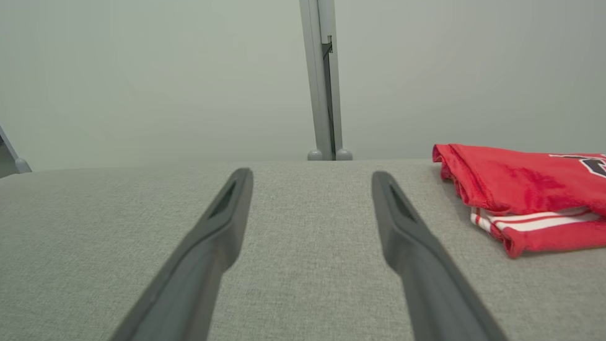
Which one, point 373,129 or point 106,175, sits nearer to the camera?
point 106,175

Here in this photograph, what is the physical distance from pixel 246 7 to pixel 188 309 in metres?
0.66

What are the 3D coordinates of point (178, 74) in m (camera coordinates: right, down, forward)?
(-0.294, -0.226, 0.714)

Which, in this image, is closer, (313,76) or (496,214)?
(496,214)

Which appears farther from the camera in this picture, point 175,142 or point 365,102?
point 175,142

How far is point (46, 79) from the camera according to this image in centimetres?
79.8

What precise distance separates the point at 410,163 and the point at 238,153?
498 mm

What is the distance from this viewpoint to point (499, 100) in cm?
59.1

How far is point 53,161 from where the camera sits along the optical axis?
3.113 ft

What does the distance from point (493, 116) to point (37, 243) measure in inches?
30.18

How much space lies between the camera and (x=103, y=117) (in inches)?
32.33

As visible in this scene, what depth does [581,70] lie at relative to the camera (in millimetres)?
530

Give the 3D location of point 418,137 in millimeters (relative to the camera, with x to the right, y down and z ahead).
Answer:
(260, -74, 669)

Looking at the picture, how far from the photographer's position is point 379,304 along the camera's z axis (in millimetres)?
215

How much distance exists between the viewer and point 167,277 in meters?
0.07

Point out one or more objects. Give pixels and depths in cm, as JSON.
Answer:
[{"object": "folded garment", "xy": [559, 196], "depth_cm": 25.0}]

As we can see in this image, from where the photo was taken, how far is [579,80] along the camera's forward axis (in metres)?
0.54

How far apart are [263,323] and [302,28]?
0.56 m
